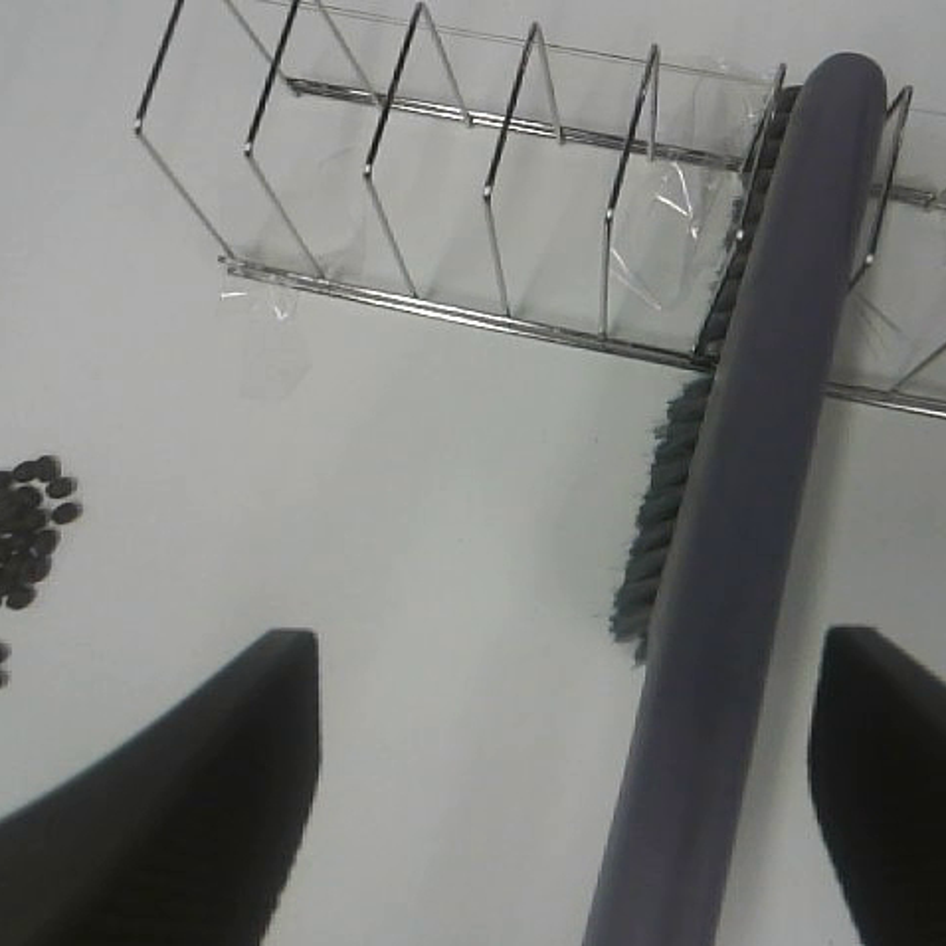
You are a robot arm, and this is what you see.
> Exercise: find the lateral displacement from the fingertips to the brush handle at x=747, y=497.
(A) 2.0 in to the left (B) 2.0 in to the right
B
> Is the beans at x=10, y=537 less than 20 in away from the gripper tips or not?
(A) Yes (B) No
A
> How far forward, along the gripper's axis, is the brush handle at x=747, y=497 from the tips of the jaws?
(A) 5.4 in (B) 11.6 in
A
